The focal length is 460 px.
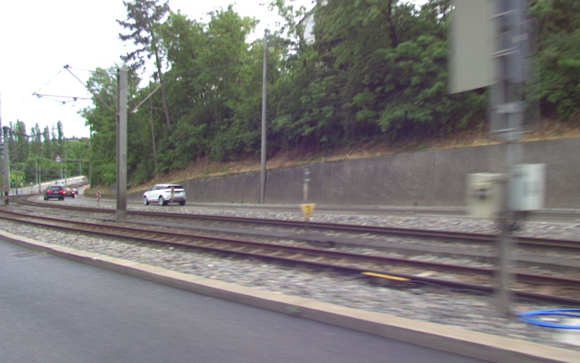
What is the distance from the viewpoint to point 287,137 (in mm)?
33996

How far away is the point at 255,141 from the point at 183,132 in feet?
37.2

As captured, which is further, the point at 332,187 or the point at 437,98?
the point at 332,187

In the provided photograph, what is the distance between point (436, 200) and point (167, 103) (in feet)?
111

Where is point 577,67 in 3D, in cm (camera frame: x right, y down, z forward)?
(1295, -497, 2030)

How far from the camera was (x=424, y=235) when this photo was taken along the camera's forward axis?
11.1 metres

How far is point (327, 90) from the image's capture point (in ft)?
95.9

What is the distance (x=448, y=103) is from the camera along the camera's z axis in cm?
2302

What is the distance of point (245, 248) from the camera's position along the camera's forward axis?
11558 mm

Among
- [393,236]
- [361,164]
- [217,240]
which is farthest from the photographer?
[361,164]

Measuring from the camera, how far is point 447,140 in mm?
24185

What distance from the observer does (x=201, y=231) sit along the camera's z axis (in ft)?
49.3

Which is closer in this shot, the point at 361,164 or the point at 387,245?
the point at 387,245

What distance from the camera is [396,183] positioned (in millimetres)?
24665

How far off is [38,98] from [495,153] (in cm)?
1970

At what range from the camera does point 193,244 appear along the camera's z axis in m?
11.0

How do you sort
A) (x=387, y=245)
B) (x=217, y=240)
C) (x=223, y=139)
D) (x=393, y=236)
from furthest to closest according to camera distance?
(x=223, y=139)
(x=217, y=240)
(x=393, y=236)
(x=387, y=245)

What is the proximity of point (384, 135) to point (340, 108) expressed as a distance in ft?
17.5

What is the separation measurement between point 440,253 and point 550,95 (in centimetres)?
1513

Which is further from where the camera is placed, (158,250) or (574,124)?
(574,124)

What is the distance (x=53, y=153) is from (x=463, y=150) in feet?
227

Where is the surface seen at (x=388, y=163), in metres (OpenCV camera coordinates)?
(5.44, -0.96, 25.13)

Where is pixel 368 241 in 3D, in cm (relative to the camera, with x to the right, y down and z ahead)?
(188, 138, 1082)
